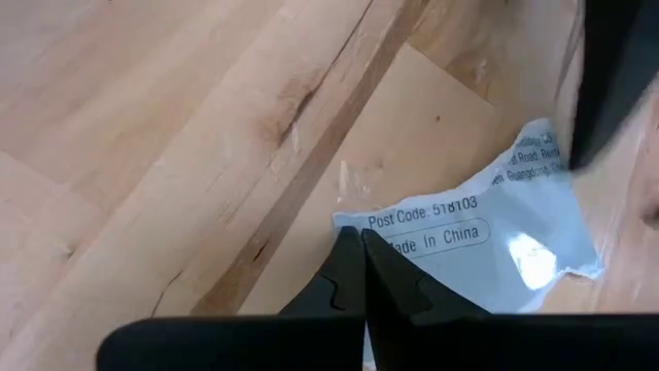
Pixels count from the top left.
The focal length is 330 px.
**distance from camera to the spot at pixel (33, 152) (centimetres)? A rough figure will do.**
9 cm

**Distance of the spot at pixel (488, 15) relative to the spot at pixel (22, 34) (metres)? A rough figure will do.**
0.16 m

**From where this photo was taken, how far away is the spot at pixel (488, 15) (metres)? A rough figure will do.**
0.14 m

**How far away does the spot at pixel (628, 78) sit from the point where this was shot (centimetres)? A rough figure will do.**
11 cm

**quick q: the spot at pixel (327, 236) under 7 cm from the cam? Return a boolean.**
false

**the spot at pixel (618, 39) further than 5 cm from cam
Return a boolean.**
true

